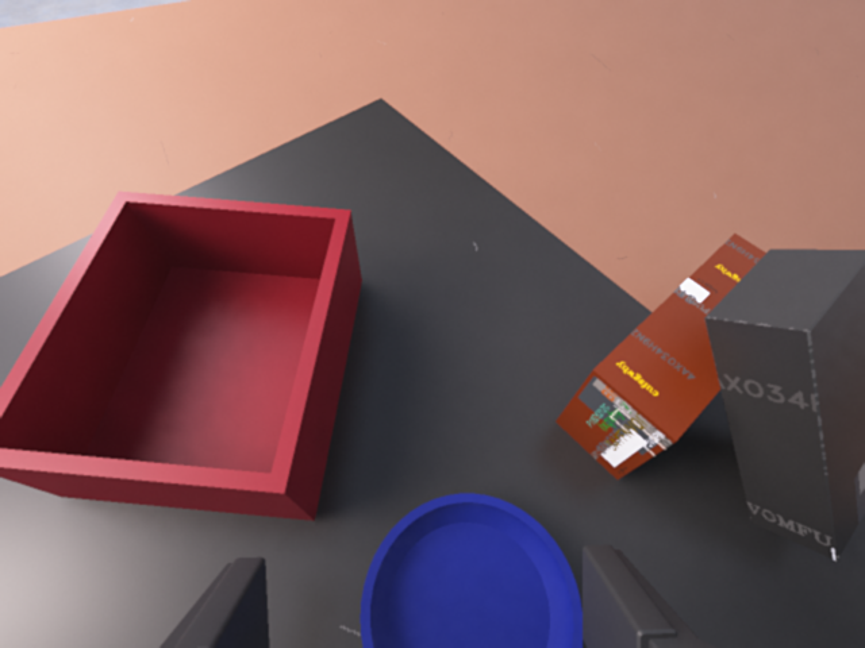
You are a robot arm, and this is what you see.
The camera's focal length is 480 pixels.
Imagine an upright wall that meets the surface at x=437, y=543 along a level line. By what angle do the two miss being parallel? 90 degrees.
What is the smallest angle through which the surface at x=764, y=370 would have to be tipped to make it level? 90 degrees.
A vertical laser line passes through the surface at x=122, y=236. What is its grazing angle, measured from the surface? 0 degrees.
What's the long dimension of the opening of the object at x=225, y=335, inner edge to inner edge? 10 cm.
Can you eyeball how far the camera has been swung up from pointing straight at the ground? 31 degrees.
